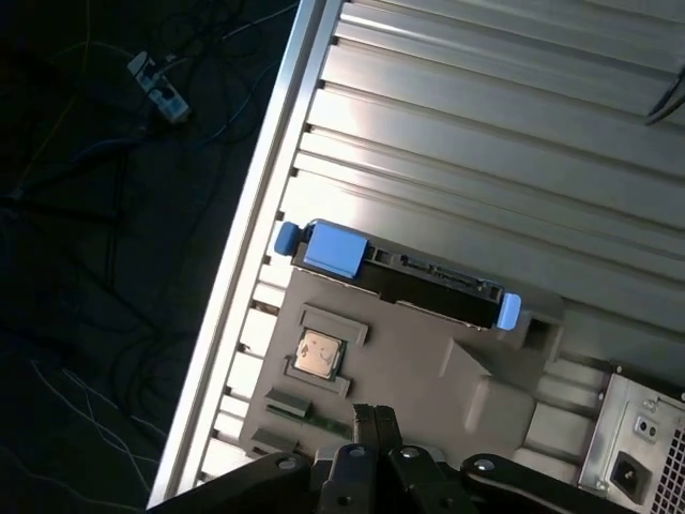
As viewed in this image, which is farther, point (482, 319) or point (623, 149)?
point (623, 149)

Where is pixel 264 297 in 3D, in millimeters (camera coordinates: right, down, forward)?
(-67, 30, 369)

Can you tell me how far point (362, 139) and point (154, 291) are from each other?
41.73 inches

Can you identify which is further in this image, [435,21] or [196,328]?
[196,328]

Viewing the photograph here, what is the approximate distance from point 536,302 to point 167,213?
1.141 metres

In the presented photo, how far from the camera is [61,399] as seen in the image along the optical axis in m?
1.274

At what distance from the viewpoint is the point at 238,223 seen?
0.371 metres

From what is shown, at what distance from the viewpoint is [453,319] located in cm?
19.9

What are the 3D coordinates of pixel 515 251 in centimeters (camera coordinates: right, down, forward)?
(14.2, -1.0, 34.7)

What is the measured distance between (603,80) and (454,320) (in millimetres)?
276

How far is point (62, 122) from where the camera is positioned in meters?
1.272

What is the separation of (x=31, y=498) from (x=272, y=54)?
1535 mm

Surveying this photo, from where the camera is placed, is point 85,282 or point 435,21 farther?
point 85,282

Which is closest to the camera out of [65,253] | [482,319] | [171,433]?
[482,319]

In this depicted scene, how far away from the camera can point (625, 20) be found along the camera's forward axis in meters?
0.341

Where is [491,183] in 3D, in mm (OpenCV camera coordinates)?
(124, -66, 351)

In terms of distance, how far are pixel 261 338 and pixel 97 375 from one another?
3.752 ft

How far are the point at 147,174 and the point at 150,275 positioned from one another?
0.987 feet

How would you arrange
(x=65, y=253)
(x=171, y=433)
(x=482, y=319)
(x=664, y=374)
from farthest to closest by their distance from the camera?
(x=65, y=253) → (x=171, y=433) → (x=664, y=374) → (x=482, y=319)

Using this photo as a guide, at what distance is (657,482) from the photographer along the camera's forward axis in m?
0.272

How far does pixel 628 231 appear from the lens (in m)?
0.338

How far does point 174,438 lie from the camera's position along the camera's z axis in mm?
373

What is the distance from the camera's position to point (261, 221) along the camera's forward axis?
370 millimetres
